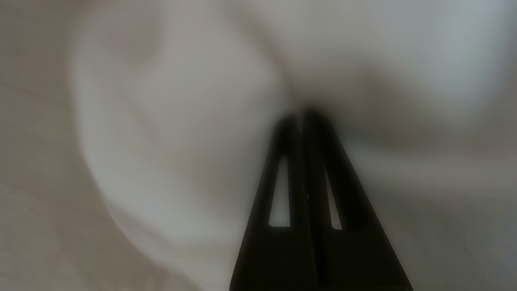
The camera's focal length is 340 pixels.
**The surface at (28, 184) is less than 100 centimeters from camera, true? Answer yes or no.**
yes

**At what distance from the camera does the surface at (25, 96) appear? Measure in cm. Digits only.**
66.0

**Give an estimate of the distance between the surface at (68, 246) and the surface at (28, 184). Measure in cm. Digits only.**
14.7

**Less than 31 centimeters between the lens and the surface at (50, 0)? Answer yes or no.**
no

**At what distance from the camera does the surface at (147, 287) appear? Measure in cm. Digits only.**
72.0

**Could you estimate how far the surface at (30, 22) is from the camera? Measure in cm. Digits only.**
63.1

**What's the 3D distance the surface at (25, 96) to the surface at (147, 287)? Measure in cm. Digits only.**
44.9

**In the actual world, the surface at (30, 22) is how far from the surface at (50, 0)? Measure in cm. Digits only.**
5.7

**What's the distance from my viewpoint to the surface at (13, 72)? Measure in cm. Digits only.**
65.3

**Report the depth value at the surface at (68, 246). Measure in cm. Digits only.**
71.1

